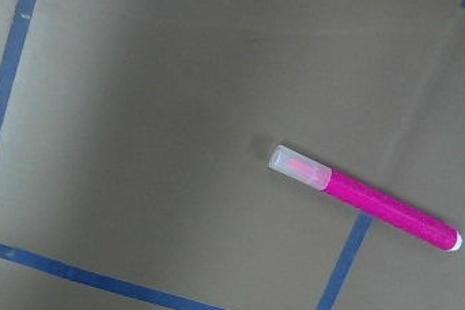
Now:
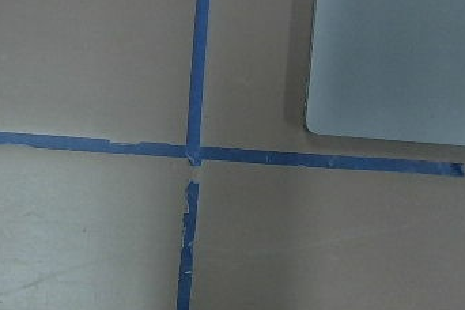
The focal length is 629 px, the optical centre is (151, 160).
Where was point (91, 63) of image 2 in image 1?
out of view
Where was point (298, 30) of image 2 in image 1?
out of view
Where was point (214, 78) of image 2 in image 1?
out of view
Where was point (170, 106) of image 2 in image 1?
out of view
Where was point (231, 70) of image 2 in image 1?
out of view
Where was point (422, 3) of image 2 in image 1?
out of view
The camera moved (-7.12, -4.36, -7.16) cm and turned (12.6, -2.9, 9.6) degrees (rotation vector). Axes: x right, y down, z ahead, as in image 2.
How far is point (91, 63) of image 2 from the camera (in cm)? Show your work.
Match in image 1: out of view, so can't triangulate
Depth by eye ≈ 46.7 cm
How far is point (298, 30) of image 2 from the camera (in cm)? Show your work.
Match in image 1: out of view, so can't triangulate
Depth by eye ≈ 46.8 cm
